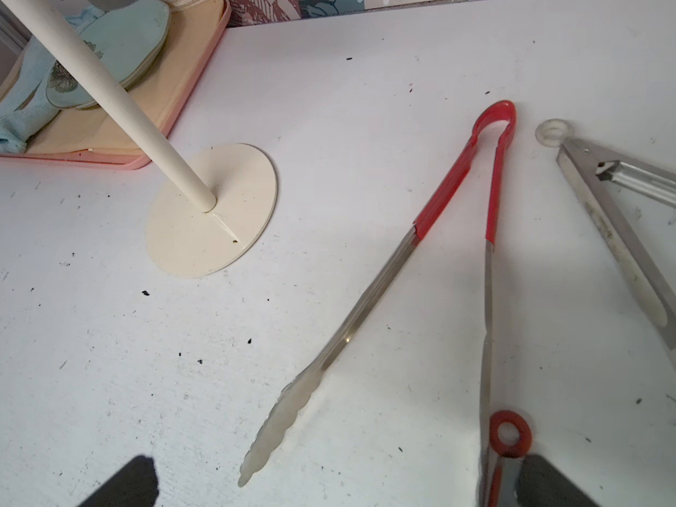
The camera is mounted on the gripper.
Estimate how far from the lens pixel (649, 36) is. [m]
Pixel (649, 36) appears at a camera distance of 0.299 metres.

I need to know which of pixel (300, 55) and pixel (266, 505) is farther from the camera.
Of pixel (300, 55) and pixel (266, 505), the one farther from the camera is pixel (300, 55).

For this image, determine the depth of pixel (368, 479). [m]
Measured from the camera, pixel (368, 479) is 0.216 metres away.

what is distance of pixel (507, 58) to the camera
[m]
The distance from the camera to pixel (507, 58) is 0.330 metres.

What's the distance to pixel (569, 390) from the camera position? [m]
In this image, the depth of pixel (569, 390) is roughly 0.208 metres.

